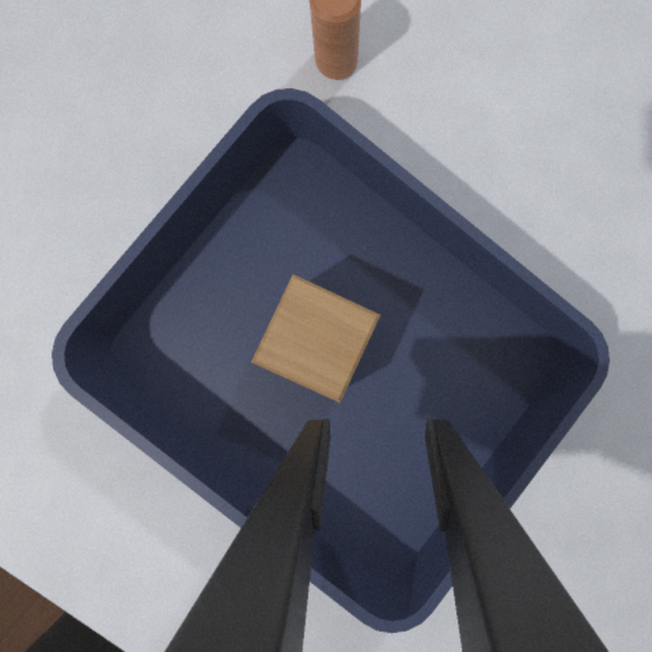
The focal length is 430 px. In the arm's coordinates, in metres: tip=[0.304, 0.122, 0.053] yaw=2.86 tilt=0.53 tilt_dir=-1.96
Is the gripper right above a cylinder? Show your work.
Cylinder: pixel (336, 35)
Going straight down, the gripper lands at: (366, 398)
Error right in the picture ≈ -0.013 m
Error up in the picture ≈ 0.154 m
Picture right, in the arm's axes = (cos(yaw), sin(yaw)) = (cos(2.86), sin(2.86)) = (-0.961, 0.278)
Picture up, in the arm's axes = (-sin(yaw), cos(yaw)) = (-0.278, -0.961)
Move = error right × picture right + error up × picture up = -0.013 × (-0.961, 0.278) + 0.154 × (-0.278, -0.961) = (-0.030, -0.152) m
Goal = tip + move = (0.304, 0.122) + (-0.030, -0.152) = (0.274, -0.030) m
Length of the move = √((-0.030)² + (-0.152)²) = 0.155 m
Lined up (within 0.02 m)? 0.155 ≥ 0.02, so no
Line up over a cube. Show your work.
Cube: pixel (315, 338)
Going straight down, the gripper lands at: (366, 398)
Error right in the picture ≈ -0.021 m
Error up in the picture ≈ 0.028 m
Picture right, in the arm's axes = (cos(yaw), sin(yaw)) = (cos(2.86), sin(2.86)) = (-0.961, 0.278)
Picture up, in the arm's axes = (-sin(yaw), cos(yaw)) = (-0.278, -0.961)
Move = error right × picture right + error up × picture up = -0.021 × (-0.961, 0.278) + 0.028 × (-0.278, -0.961) = (0.012, -0.033) m
Goal = tip + move = (0.304, 0.122) + (0.012, -0.033) = (0.316, 0.089) m
Length of the move = √(0.012² + (-0.033)²) = 0.035 m
Already lined up (within 0.02 m)? 0.035 ≥ 0.02, so no
